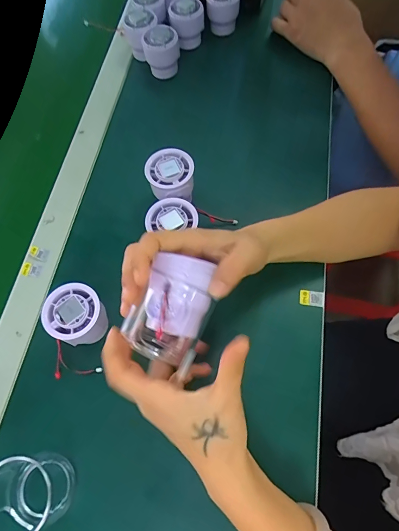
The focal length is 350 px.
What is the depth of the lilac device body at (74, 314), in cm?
34.2
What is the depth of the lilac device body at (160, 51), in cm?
49.2
